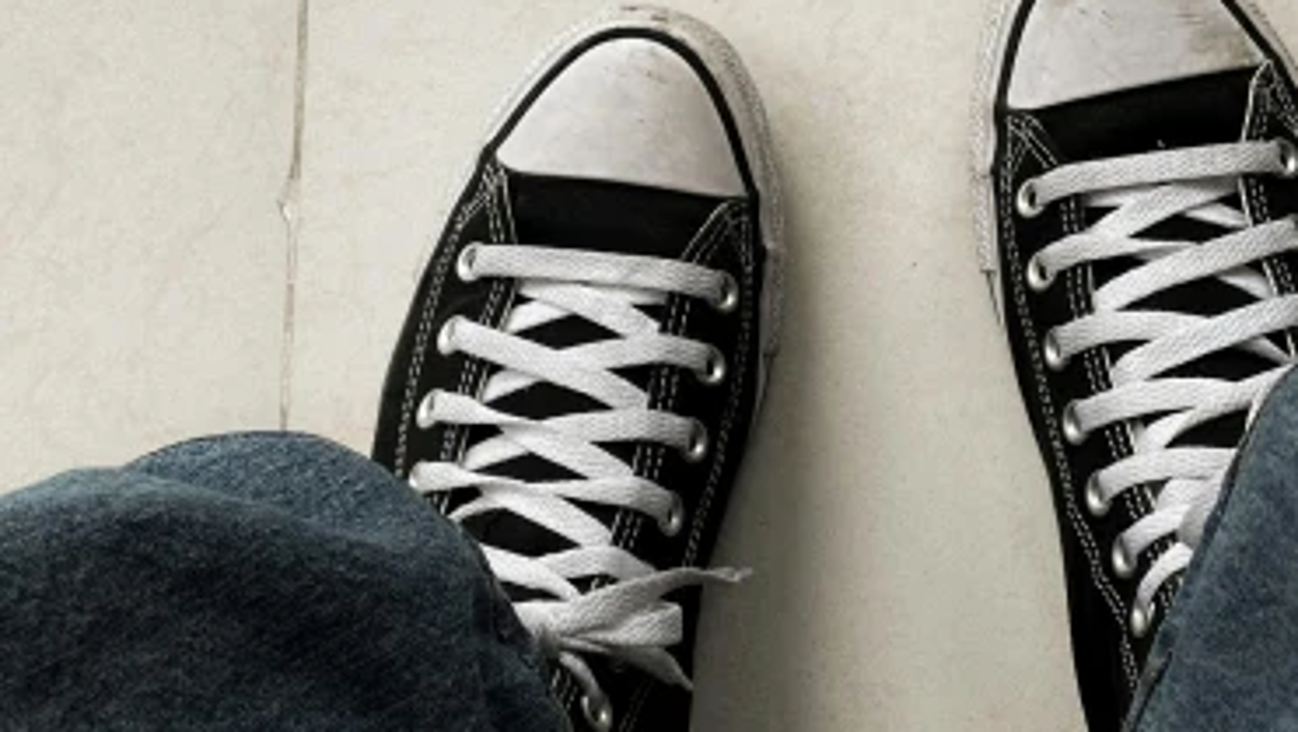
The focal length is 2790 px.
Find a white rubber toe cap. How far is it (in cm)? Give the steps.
Pixel: (628, 124)
Edge pixels: (526, 110), (725, 134)
Size in the image = sqrt((725 - 526)^2 + (134 - 110)^2) = 200 px
Physical size ≈ 5.4 cm
Depth = focal length * physical size / size in the image = 2790 * 5.4 / 200 = 75.3 cm
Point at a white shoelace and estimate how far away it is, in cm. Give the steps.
Pixel: (579, 450)
Edge pixels: (568, 253), (596, 730)
Size in the image = sqrt((596 - 568)^2 + (730 - 253)^2) = 478 px
Physical size ≈ 12.6 cm
Depth = focal length * physical size / size in the image = 2790 * 12.6 / 478 = 73.5 cm
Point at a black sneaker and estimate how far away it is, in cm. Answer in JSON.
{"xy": [596, 422], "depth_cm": 74.4}
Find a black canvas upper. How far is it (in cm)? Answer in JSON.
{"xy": [701, 492], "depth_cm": 74.5}
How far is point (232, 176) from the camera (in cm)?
76.6
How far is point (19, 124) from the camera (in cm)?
77.4
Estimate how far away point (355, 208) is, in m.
0.77
